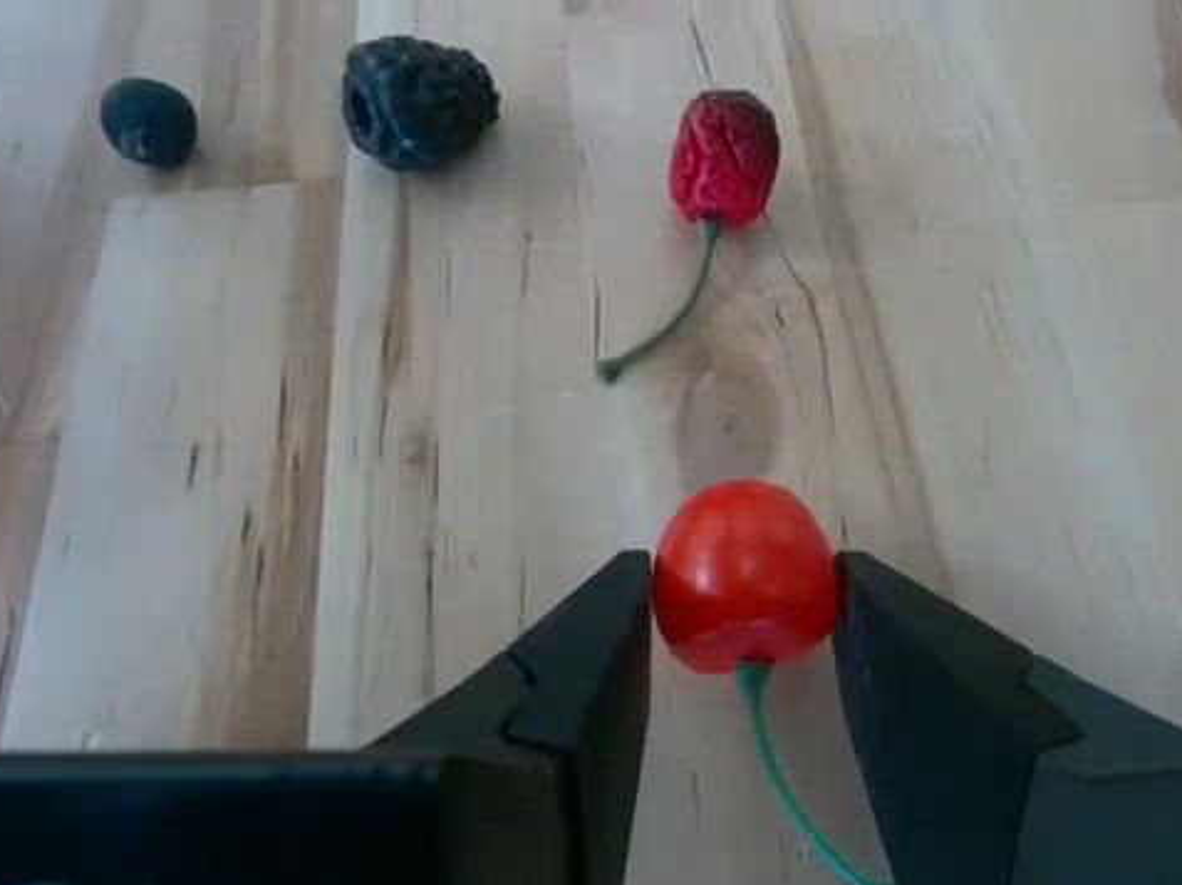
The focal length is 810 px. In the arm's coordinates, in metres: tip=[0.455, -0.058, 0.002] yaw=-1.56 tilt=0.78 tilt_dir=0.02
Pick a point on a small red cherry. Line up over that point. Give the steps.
Small red cherry: at (747, 571)
Spot straight below the gripper: (756, 593)
Error right in the picture ≈ -0.002 m
Error up in the picture ≈ -0.002 m
Picture right, in the arm's axes = (cos(yaw), sin(yaw)) = (cos(-1.56), sin(-1.56)) = (0.011, -1.000)
Picture up, in the arm's axes = (-sin(yaw), cos(yaw)) = (1.000, 0.011)
Move = error right × picture right + error up × picture up = -0.002 × (0.011, -1.000) + (-0.002) × (1.000, 0.011) = (-0.002, 0.002) m
New position = tip + move = (0.455, -0.058) + (-0.002, 0.002) = (0.453, -0.056) m
Distance to move = √((-0.002)² + 0.002²) = 0.003 m
Lined up to begin with (within 0.02 m)? 0.003 < 0.02, so yes
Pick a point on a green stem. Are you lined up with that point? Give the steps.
Green stem: at (781, 769)
Spot straight below the gripper: (756, 593)
Error right in the picture ≈ 0.004 m
Error up in the picture ≈ -0.022 m
Picture right, in the arm's axes = (cos(yaw), sin(yaw)) = (cos(-1.56), sin(-1.56)) = (0.011, -1.000)
Picture up, in the arm's axes = (-sin(yaw), cos(yaw)) = (1.000, 0.011)
Move = error right × picture right + error up × picture up = 0.004 × (0.011, -1.000) + (-0.022) × (1.000, 0.011) = (-0.022, -0.004) m
New position = tip + move = (0.455, -0.058) + (-0.022, -0.004) = (0.433, -0.062) m
Distance to move = √((-0.022)² + (-0.004)²) = 0.022 m
Lined up (within 0.02 m)? 0.022 ≥ 0.02, so no
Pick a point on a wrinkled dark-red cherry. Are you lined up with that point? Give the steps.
Wrinkled dark-red cherry: at (727, 152)
Spot straight below the gripper: (756, 593)
Error right in the picture ≈ -0.002 m
Error up in the picture ≈ 0.072 m
Picture right, in the arm's axes = (cos(yaw), sin(yaw)) = (cos(-1.56), sin(-1.56)) = (0.011, -1.000)
Picture up, in the arm's axes = (-sin(yaw), cos(yaw)) = (1.000, 0.011)
Move = error right × picture right + error up × picture up = -0.002 × (0.011, -1.000) + 0.072 × (1.000, 0.011) = (0.072, 0.003) m
New position = tip + move = (0.455, -0.058) + (0.072, 0.003) = (0.527, -0.055) m
Distance to move = √(0.072² + 0.003²) = 0.072 m
Lined up (within 0.02 m)? 0.072 ≥ 0.02, so no
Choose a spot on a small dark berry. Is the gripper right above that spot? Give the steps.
Small dark berry: at (147, 122)
Spot straight below the gripper: (756, 593)
Error right in the picture ≈ -0.108 m
Error up in the picture ≈ 0.087 m
Picture right, in the arm's axes = (cos(yaw), sin(yaw)) = (cos(-1.56), sin(-1.56)) = (0.011, -1.000)
Picture up, in the arm's axes = (-sin(yaw), cos(yaw)) = (1.000, 0.011)
Move = error right × picture right + error up × picture up = -0.108 × (0.011, -1.000) + 0.087 × (1.000, 0.011) = (0.086, 0.109) m
New position = tip + move = (0.455, -0.058) + (0.086, 0.109) = (0.541, 0.051) m
Distance to move = √(0.086² + 0.109²) = 0.139 m
Lined up (within 0.02 m)? 0.139 ≥ 0.02, so no
